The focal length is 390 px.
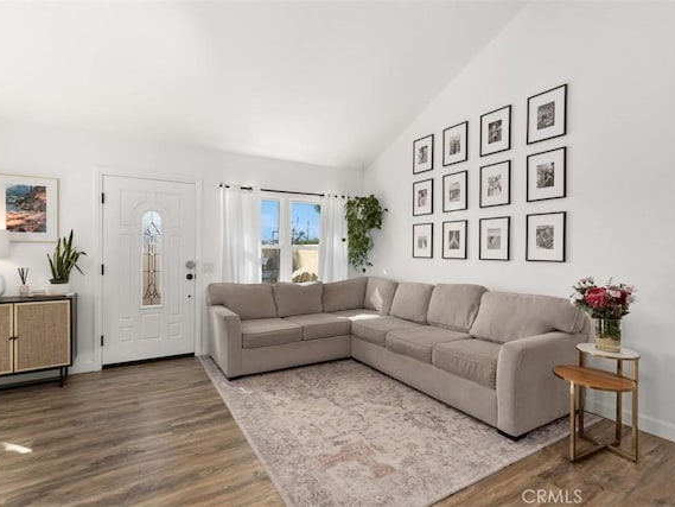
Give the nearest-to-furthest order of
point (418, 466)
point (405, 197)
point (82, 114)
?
point (418, 466) → point (82, 114) → point (405, 197)

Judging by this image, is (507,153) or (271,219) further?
(271,219)

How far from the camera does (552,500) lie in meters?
2.12

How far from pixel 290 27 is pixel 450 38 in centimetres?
156

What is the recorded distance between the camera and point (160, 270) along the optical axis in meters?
4.33

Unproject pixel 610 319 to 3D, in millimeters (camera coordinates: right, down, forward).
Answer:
(1797, 438, 2617)

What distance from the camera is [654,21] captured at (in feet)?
9.27

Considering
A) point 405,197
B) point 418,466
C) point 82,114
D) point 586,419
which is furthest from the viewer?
point 405,197

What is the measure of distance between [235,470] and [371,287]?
10.1 feet

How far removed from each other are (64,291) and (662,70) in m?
5.25

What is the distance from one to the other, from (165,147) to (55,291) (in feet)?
6.11

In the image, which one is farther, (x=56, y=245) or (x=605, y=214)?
(x=56, y=245)

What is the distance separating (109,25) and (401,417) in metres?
3.70

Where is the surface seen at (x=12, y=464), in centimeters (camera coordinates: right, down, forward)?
(-198, 129, 232)

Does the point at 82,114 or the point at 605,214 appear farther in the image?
the point at 82,114

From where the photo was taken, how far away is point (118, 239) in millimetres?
4099

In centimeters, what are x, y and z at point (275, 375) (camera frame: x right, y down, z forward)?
(-62, 122, 386)

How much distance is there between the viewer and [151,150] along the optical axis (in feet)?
14.0

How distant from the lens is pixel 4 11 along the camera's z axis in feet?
8.74

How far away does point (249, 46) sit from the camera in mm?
3330

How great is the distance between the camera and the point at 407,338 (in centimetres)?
355

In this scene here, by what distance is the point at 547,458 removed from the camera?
2.49 meters

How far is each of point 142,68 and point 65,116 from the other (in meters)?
1.09
